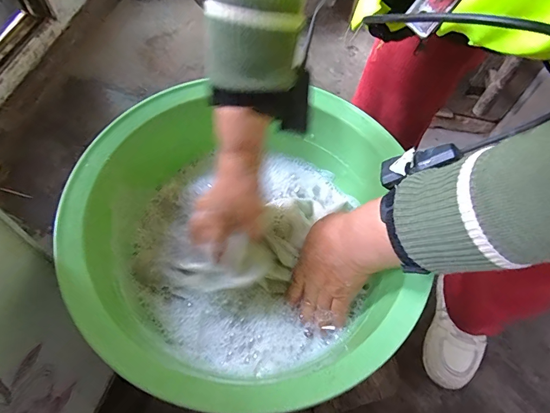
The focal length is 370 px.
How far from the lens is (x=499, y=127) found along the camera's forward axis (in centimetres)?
99.5

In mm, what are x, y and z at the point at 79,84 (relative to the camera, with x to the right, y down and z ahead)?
(-547, -344, 1064)

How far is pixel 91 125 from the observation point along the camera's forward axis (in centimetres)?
102.3

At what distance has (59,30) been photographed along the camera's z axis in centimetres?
109.5

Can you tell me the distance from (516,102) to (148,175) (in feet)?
3.07

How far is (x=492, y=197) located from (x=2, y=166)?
101.1 centimetres

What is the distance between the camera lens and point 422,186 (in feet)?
0.90

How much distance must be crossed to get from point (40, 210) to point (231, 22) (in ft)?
2.50

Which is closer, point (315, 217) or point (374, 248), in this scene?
point (374, 248)

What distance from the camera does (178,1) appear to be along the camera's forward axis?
4.248 feet

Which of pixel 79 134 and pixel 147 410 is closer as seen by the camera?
pixel 147 410

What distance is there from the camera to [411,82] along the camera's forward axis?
621mm

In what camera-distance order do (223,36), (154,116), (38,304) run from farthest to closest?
(154,116) > (38,304) > (223,36)

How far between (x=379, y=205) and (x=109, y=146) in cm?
28.8

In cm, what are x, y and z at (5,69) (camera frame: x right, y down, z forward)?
(-67.5, -34.4, 95.5)

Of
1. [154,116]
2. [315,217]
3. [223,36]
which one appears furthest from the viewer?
[315,217]

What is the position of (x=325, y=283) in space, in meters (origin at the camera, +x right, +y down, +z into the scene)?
(0.055, 0.082, 0.400)

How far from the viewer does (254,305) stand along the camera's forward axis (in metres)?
0.43

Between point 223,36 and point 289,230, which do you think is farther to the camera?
point 289,230

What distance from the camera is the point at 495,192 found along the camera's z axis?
0.709 feet

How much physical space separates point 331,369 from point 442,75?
0.52 m

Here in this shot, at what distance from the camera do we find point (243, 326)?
0.42 metres

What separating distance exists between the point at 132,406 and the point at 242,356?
0.39 meters
